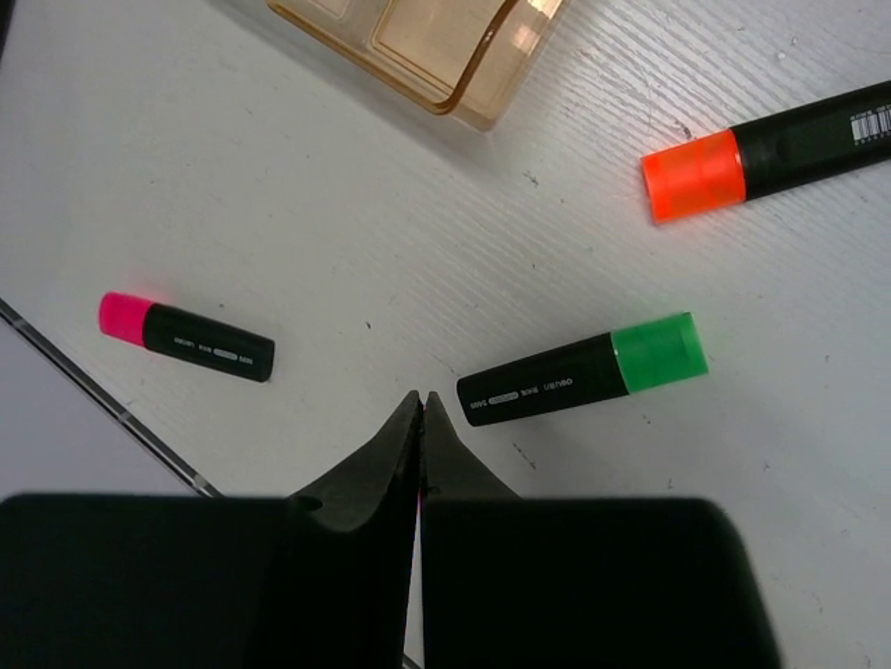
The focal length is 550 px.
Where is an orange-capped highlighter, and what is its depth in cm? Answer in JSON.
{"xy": [812, 142], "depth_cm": 18.6}
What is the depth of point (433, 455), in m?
0.10
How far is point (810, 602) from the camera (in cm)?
23.1
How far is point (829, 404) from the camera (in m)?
0.21
